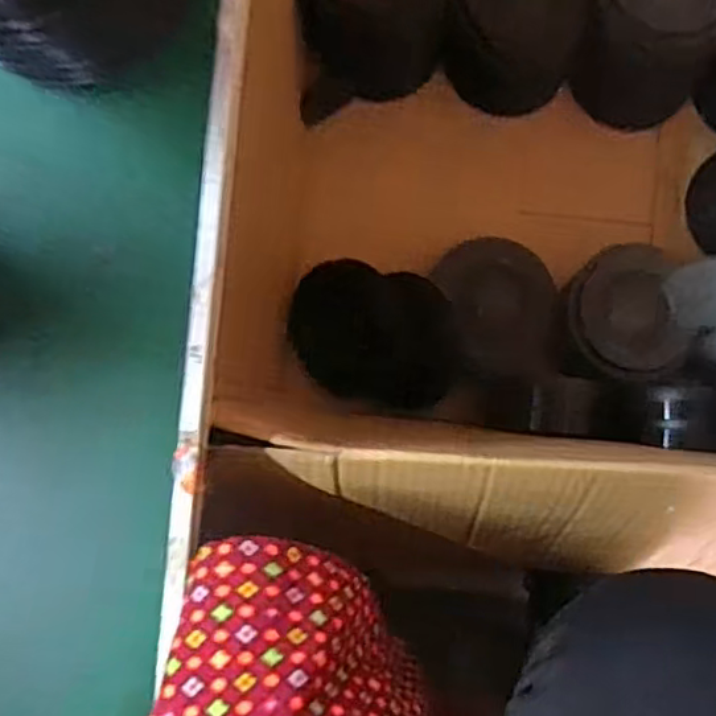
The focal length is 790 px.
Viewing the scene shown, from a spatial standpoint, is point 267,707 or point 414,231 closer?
point 267,707

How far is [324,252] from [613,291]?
0.957ft

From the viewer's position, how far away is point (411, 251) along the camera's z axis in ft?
2.737

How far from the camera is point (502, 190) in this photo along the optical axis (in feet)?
2.710

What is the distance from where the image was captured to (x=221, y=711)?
348 millimetres

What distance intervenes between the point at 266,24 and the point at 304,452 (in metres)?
0.436

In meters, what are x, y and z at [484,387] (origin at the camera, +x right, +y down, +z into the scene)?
(0.119, 0.028, 0.727)

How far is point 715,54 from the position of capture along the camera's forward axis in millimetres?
699

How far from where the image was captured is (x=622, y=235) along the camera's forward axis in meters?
0.804

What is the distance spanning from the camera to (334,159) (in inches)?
31.59

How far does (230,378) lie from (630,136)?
0.471m

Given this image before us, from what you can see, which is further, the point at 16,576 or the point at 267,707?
the point at 16,576

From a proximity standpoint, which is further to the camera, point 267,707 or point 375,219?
point 375,219

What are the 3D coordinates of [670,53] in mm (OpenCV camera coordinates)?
(286, -277, 711)

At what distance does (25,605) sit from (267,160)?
48.0 cm

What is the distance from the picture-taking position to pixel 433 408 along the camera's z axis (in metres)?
0.741

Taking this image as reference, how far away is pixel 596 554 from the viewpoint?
52.7 centimetres

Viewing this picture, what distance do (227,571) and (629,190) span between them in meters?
0.605

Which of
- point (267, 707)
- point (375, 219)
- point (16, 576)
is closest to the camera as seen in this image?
point (267, 707)

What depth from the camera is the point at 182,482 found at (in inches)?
16.01

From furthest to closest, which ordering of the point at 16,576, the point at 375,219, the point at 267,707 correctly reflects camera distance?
the point at 375,219 > the point at 16,576 > the point at 267,707

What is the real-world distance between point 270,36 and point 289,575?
0.510 metres

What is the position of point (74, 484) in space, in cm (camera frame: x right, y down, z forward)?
(-14.0, 6.5, 42.6)
